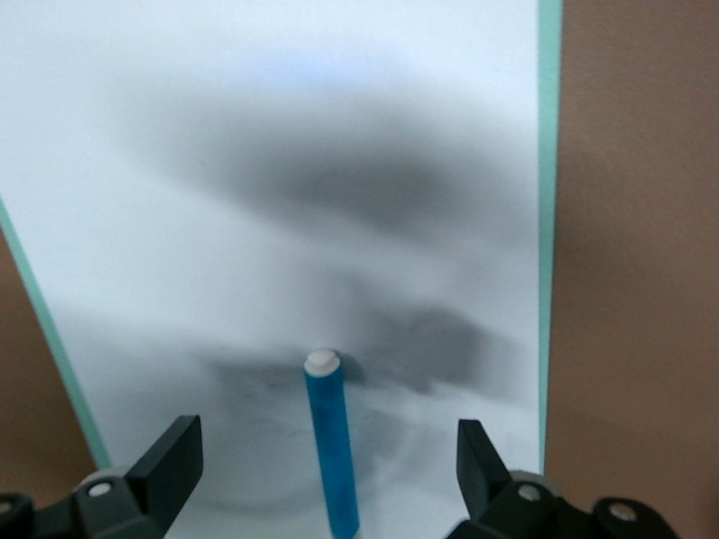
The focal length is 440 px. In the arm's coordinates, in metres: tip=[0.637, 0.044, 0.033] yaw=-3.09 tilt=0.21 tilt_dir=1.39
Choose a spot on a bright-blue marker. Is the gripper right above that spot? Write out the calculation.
Bright-blue marker: pixel (330, 444)
Spot straight below the gripper: (338, 395)
Offset right in the image ≈ -0.004 m
Offset up in the image ≈ -0.025 m
Image right, in the arm's axes = (cos(yaw), sin(yaw)) = (cos(-3.09), sin(-3.09)) = (-0.999, -0.052)
Image up, in the arm's axes = (-sin(yaw), cos(yaw)) = (0.052, -0.999)
Move = offset right * image right + offset up * image up = -0.004 * (-0.999, -0.052) + (-0.025) * (0.052, -0.999) = (0.003, 0.025) m
Target = tip + move = (0.637, 0.044) + (0.003, 0.025) = (0.640, 0.069) m
Distance to move = sqrt(0.003^2 + 0.025^2) = 0.025 m
Lined up (within 0.02 m)? 0.025 >= 0.02, so no
